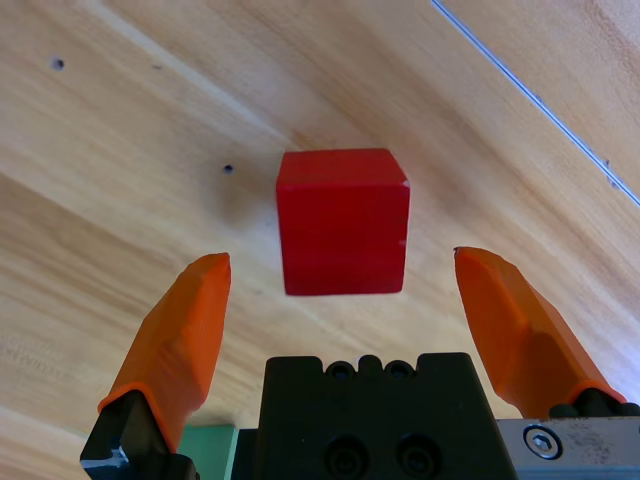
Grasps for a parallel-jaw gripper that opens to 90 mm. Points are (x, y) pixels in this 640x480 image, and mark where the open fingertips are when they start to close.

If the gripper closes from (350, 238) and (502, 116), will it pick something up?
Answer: No

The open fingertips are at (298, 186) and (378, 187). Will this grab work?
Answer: No

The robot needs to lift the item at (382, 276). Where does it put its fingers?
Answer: [[256, 208], [418, 205]]

